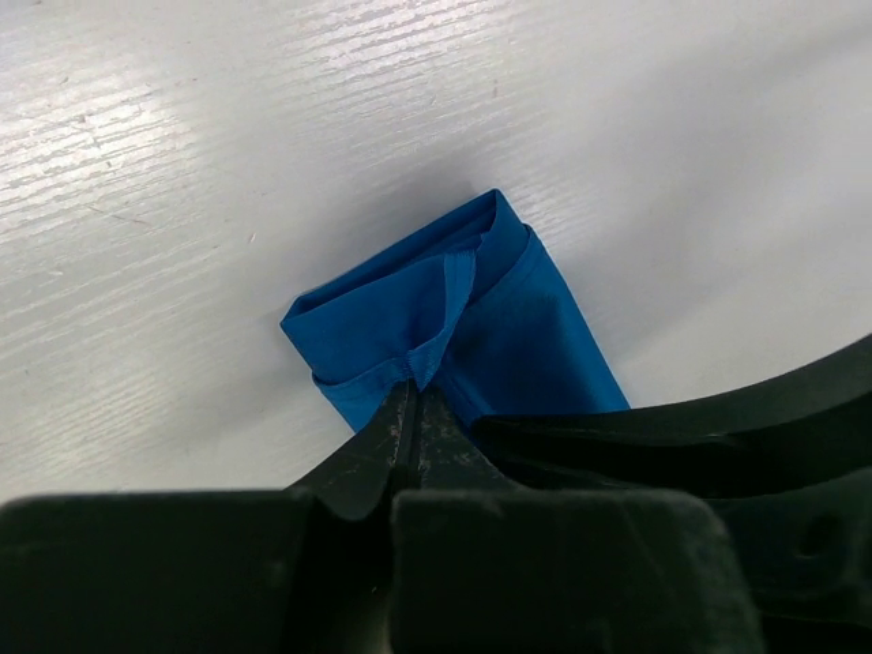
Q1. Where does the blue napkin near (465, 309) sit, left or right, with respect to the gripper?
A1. right

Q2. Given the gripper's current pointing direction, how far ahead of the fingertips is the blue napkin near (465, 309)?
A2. 1.1 inches

